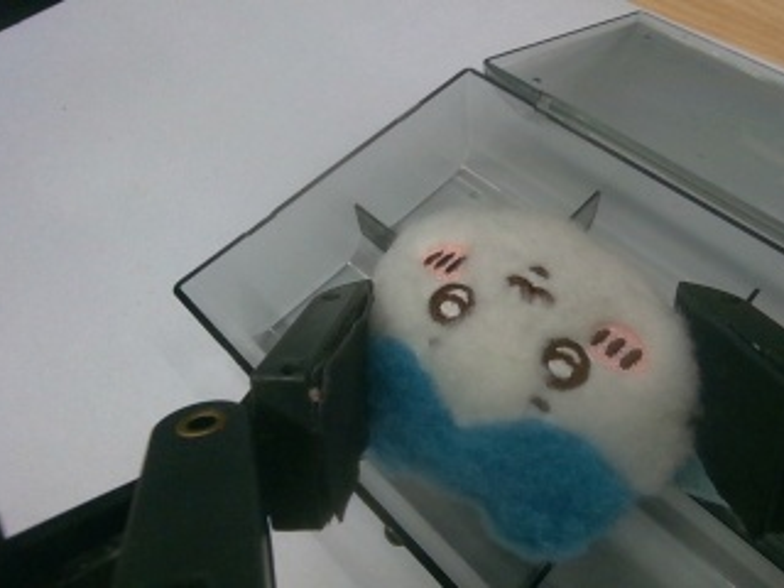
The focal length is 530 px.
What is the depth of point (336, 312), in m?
0.081
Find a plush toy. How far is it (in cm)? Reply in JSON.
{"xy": [532, 378], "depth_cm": 7.1}
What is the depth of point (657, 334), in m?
0.075
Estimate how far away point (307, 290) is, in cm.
19.2
